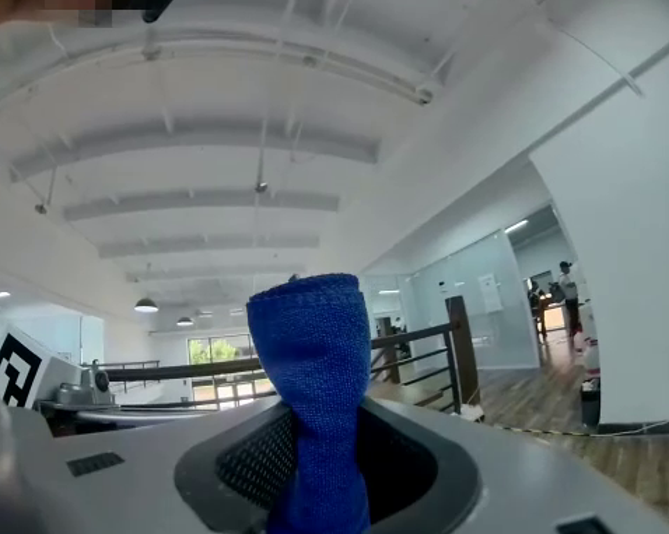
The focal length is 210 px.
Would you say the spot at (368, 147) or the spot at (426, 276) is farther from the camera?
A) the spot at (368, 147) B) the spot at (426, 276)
B

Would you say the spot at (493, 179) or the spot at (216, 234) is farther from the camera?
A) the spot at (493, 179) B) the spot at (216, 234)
B

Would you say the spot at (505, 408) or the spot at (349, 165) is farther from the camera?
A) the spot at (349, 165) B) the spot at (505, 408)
A

